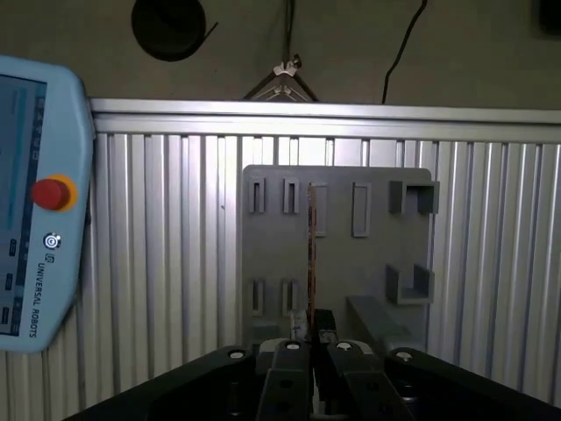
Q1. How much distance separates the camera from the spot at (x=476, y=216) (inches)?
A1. Maybe 15.4 in.

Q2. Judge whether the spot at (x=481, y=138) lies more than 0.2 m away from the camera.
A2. Yes

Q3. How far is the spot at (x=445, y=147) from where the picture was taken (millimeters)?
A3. Estimated at 385 mm.

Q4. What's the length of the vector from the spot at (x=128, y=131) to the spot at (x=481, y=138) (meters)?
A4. I get 0.389 m.

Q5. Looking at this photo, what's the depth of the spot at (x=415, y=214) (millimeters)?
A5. The spot at (x=415, y=214) sits about 383 mm away.

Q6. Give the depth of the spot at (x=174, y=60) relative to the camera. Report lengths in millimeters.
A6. Approximately 1146 mm.

